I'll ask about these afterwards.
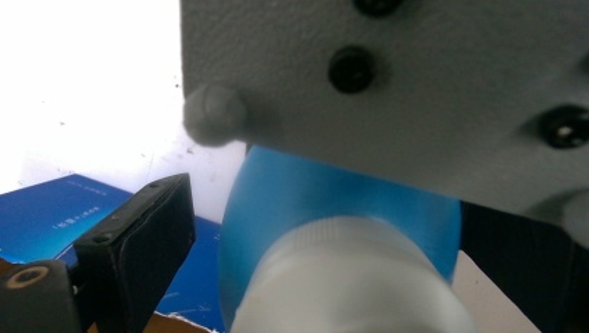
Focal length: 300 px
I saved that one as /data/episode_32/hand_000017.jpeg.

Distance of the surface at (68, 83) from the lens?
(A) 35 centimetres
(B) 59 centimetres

A

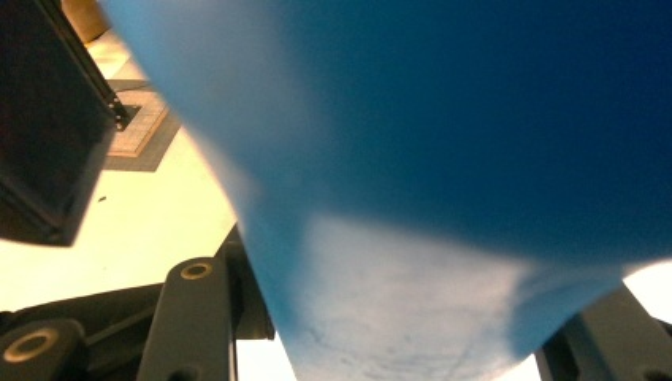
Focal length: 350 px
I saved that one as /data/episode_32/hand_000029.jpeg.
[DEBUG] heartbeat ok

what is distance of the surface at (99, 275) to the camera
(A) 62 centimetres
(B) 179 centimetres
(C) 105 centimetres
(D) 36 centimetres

C

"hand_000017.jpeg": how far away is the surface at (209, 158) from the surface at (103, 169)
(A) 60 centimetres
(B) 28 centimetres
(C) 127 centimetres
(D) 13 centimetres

D

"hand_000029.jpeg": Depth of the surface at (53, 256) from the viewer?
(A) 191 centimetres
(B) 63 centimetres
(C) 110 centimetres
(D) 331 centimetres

C

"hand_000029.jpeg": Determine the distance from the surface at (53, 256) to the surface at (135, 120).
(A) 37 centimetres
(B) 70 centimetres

B

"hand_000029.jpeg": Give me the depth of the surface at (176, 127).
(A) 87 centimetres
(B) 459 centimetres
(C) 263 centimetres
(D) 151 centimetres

D

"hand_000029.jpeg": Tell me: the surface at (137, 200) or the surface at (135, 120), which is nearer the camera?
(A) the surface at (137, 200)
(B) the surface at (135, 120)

A

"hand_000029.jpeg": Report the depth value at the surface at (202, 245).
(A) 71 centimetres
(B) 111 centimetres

B

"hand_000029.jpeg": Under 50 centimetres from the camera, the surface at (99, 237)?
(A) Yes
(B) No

B

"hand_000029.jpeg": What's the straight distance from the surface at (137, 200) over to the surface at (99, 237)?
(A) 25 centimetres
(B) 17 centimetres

B

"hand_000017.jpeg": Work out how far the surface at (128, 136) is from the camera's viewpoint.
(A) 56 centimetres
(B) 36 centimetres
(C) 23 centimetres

B

